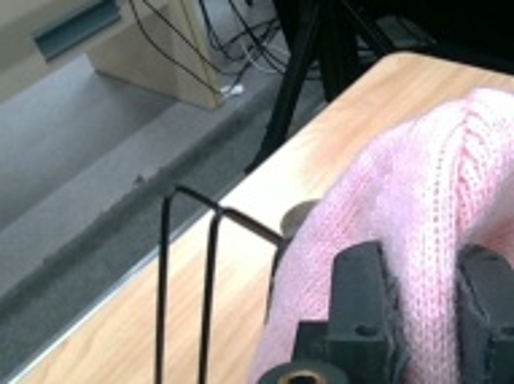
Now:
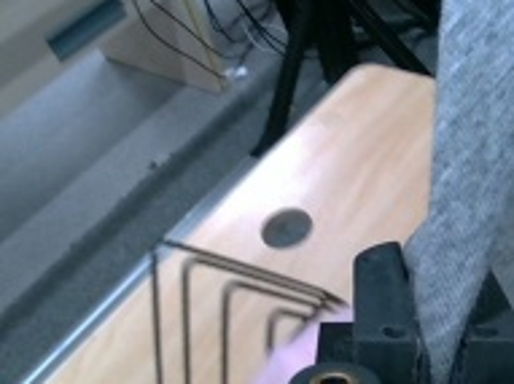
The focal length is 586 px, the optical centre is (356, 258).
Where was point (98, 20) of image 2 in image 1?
[91, 21]
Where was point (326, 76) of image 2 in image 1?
[328, 96]
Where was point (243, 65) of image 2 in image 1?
[240, 83]
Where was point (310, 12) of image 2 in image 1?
[316, 27]
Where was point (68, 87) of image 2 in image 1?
[53, 97]
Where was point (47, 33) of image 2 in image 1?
[34, 31]
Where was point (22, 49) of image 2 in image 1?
[4, 47]
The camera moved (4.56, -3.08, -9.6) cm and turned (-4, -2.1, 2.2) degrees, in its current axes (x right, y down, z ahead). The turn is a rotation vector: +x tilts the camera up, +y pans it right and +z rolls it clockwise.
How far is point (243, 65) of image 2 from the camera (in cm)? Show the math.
Match in image 1: (240, 83)
Lens distortion: small
Without the rotation = (240, 83) rotated by (4, 2.1, -2.2) degrees = (252, 43)
Shift in y = 43 - 65 = -22 px
Pixels from centre = 43 - 258 = -215 px
Depth = (focal length * move down - pixels from centre * move ahead) / shift = (586 * (-3.08) - (-215) * (-9.6)) / (-22) = (-1804.88 - 2064) / (-22) = -3868.88 / (-22) = 175.9 cm
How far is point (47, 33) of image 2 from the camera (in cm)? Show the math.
Match in image 1: (34, 31)
Lens distortion: small
Without the rotation = (34, 31) rotated by (4, 2.1, -2.2) degrees = (43, 0)
Shift in y = 0 - 33 = -33 px
Pixels from centre = 0 - 258 = -258 px
Depth = (focal length * move down - pixels from centre * move ahead) / shift = (586 * (-3.08) - (-258) * (-9.6)) / (-33) = (-1804.88 - 2476.8) / (-33) = -4281.68 / (-33) = 129.7 cm
